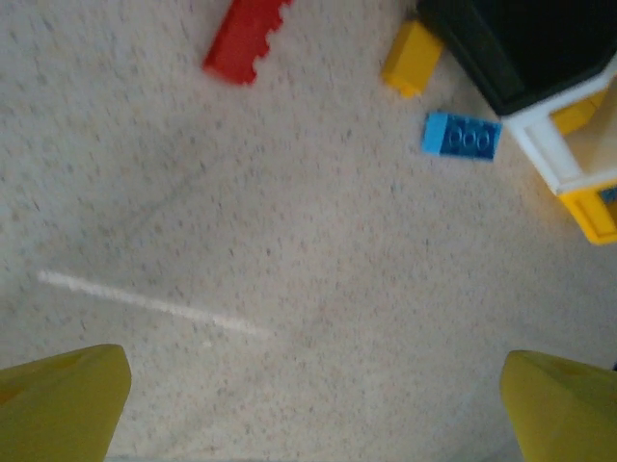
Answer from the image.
Suppose the picture is spun 180°: on which side of the red lego at (241,42) does the blue lego at (455,135) land, right or left? -> left
To centre the blue lego at (455,135) by trimming the frame, which side should I trim, right or left? -> left
A robot ignoring depth compares the image sizes of the blue lego at (455,135) and the red lego at (241,42). Would it underestimate or overestimate the true size of the blue lego at (455,135) relative to the red lego at (241,42)? -> underestimate
